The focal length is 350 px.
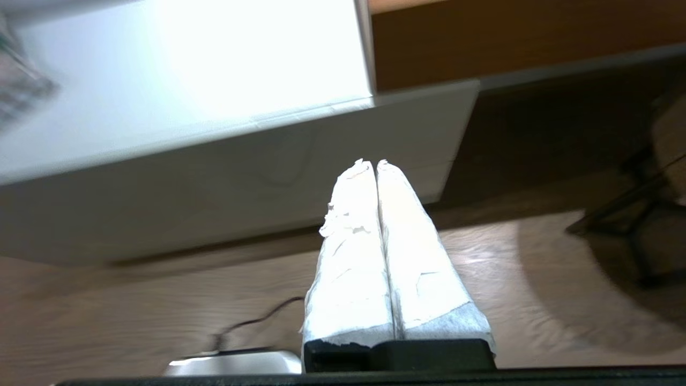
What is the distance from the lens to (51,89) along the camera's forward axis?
23.90 inches

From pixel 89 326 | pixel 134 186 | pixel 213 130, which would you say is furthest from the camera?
pixel 89 326

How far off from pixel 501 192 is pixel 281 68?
0.789 meters

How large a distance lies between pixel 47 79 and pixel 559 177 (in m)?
1.270

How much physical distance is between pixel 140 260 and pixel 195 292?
23.6cm

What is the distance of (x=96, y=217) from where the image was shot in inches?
29.29

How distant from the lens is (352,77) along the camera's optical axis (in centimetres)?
53.6

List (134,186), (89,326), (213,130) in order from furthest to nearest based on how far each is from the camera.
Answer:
(89,326), (134,186), (213,130)

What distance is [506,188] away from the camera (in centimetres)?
105.5

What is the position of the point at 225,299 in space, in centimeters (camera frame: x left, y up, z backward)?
(36.3, -31.2, -104.4)

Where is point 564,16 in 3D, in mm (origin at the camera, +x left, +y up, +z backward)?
(-267, 219, -417)

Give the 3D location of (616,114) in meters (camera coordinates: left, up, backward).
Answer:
(-0.863, 0.260, -1.090)

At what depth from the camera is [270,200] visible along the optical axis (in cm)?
79.9

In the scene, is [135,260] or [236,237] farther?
[135,260]

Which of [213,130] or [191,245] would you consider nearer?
[213,130]

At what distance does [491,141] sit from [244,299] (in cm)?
91.9

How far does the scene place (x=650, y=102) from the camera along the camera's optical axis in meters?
1.093

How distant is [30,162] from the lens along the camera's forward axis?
1.794 ft

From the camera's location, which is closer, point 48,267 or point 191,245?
point 191,245

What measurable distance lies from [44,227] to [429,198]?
0.907 m

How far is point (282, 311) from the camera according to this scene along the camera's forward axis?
3.326ft

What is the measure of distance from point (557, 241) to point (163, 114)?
1031mm

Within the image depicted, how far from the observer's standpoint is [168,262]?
1112 millimetres
